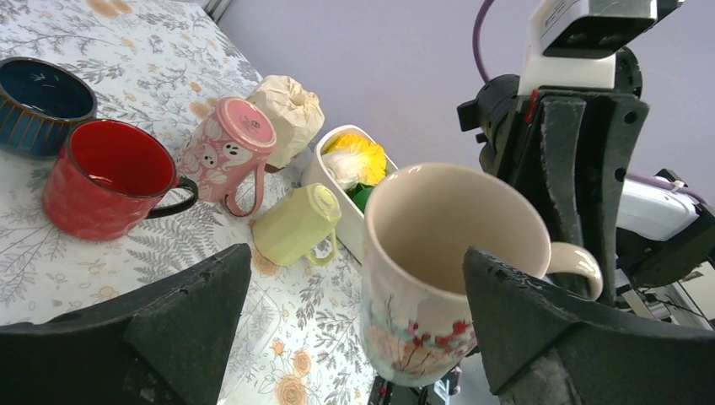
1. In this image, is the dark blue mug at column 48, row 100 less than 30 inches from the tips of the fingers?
Yes
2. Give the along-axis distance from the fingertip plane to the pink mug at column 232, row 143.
Roughly 9.5 inches.
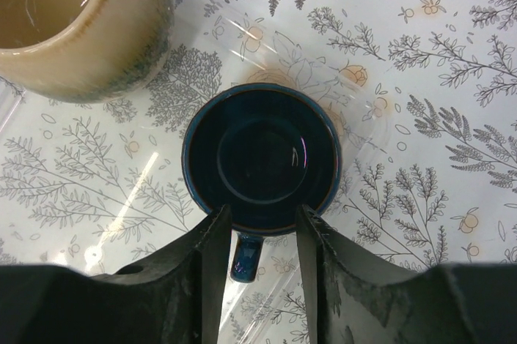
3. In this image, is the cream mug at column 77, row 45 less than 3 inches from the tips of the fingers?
No
